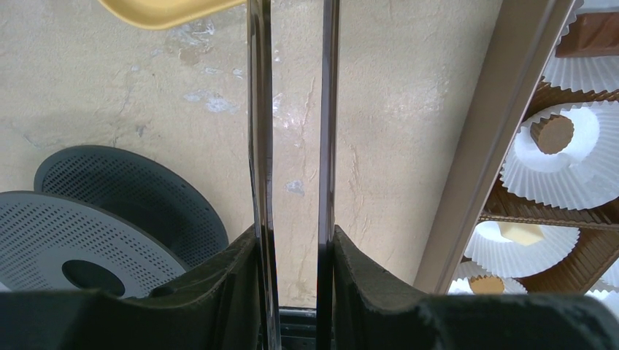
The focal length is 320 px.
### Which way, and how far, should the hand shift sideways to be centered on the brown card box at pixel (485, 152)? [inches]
right by 4.1

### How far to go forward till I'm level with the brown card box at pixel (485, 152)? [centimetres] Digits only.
4.8

